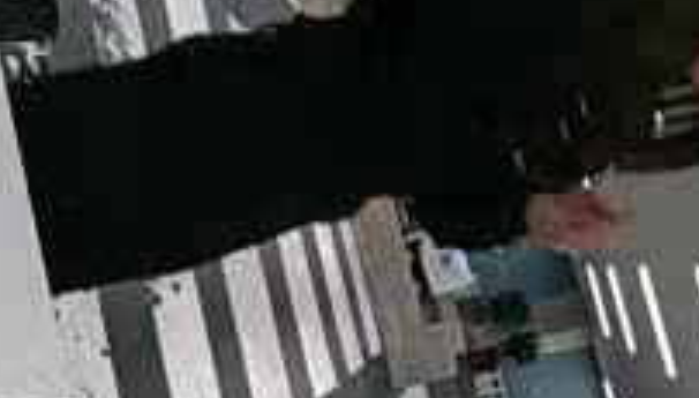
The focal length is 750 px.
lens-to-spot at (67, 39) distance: 2.4 metres
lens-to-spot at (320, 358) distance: 4.4 metres
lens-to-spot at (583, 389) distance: 14.6 metres
